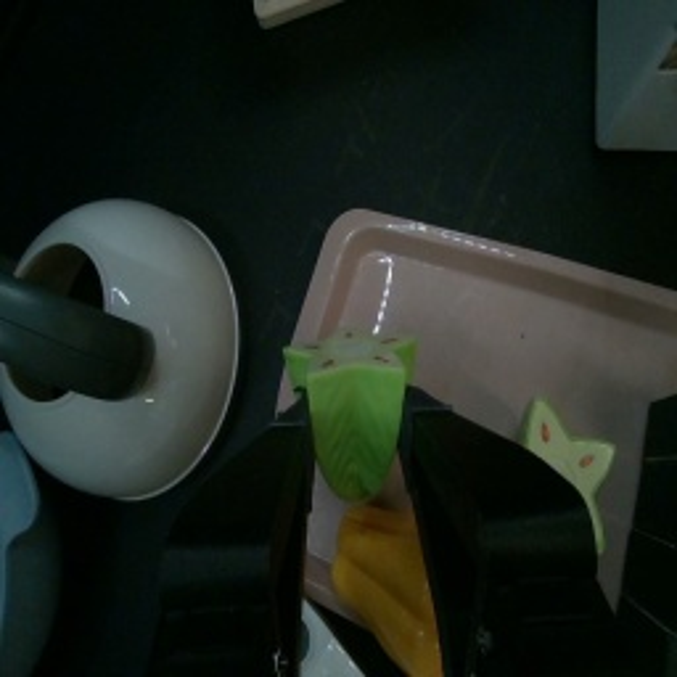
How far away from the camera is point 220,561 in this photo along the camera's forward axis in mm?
70

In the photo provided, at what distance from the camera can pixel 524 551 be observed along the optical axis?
7.1 centimetres

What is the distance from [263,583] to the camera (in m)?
0.069

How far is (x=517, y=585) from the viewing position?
7.1cm

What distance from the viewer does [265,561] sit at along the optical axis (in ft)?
0.229

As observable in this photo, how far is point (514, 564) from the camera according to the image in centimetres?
7.1

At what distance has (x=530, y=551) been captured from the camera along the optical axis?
7.1 cm

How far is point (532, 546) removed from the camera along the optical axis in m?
0.071
